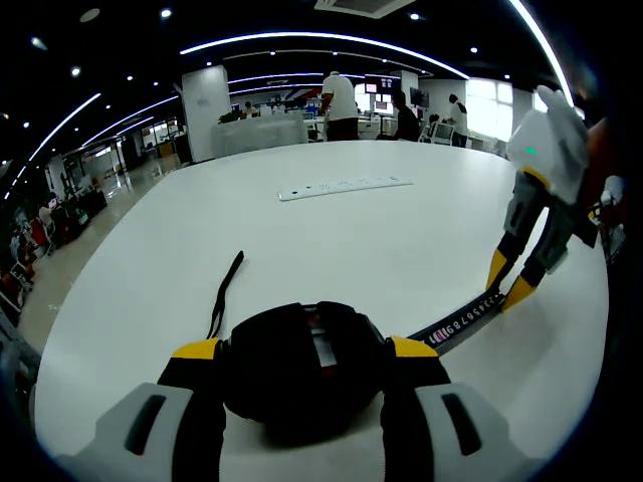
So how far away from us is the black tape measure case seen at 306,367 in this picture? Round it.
7 cm.

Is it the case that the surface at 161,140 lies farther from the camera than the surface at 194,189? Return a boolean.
True

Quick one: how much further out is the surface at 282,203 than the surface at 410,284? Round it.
17 cm.

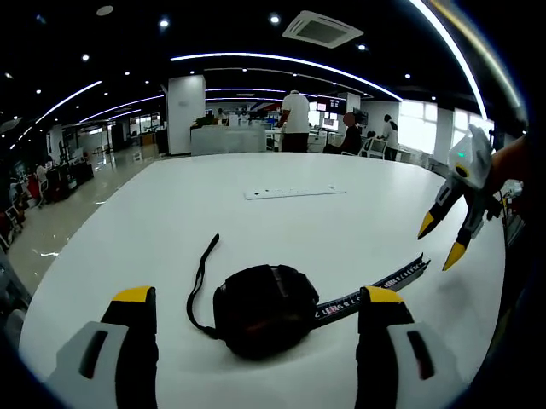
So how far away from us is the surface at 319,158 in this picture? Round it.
92 cm.

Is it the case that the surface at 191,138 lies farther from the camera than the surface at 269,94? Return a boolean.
False

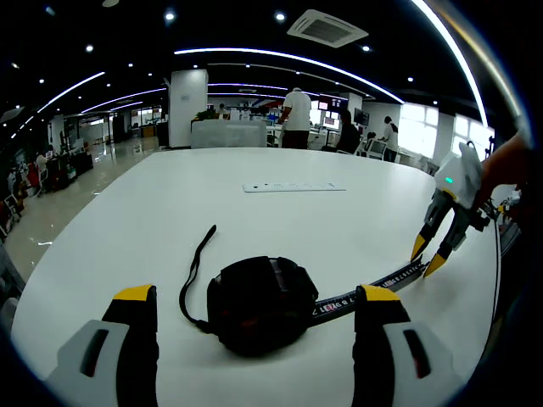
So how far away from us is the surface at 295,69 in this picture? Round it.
392 cm.

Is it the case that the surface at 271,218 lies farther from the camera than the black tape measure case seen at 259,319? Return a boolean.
True

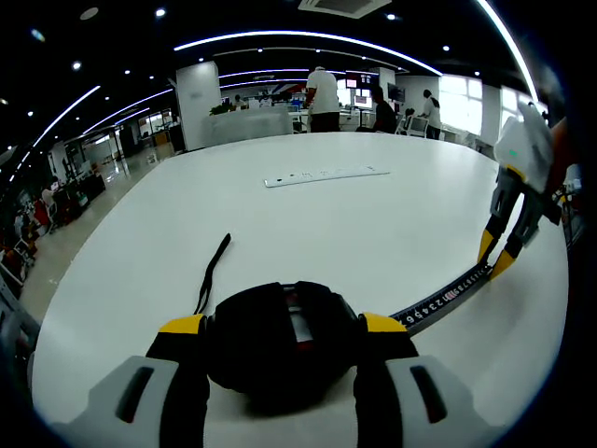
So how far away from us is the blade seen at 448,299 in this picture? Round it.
13 cm.

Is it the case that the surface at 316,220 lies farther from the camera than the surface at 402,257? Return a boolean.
True

